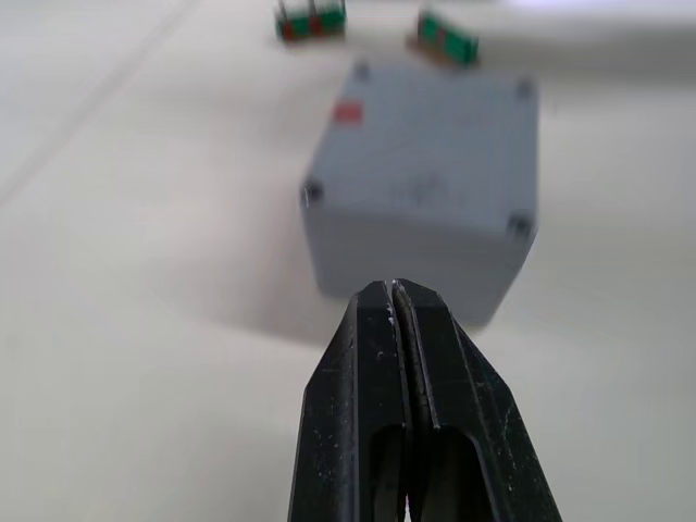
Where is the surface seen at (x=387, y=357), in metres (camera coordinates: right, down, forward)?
(0.006, 0.015, 0.066)

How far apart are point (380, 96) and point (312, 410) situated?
12.7 cm

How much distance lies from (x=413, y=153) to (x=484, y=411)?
0.316 ft

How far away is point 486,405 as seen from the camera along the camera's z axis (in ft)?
0.199

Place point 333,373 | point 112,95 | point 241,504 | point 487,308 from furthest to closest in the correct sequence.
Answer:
point 112,95, point 487,308, point 241,504, point 333,373

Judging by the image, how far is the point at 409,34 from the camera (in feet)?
0.921

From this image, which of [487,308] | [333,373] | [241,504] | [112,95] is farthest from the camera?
[112,95]

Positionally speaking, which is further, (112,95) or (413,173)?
(112,95)

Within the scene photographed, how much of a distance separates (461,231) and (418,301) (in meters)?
0.050

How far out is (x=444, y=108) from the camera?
15.3cm

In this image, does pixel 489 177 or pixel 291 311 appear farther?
pixel 291 311

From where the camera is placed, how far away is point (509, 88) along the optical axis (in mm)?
161

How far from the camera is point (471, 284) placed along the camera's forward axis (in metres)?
0.140

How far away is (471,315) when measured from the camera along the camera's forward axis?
15.3 cm

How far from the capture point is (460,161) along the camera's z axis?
136mm

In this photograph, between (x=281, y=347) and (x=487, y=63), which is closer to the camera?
(x=281, y=347)

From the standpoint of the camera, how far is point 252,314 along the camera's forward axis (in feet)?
0.519

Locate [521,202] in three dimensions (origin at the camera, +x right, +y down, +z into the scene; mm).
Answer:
(51, -17, 126)

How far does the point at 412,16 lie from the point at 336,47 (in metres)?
0.066

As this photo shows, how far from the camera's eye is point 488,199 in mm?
126

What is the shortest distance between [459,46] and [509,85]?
0.110m

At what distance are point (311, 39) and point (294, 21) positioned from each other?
1.5cm

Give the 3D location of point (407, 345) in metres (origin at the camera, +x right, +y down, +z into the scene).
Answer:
(0.009, 0.014, 0.071)
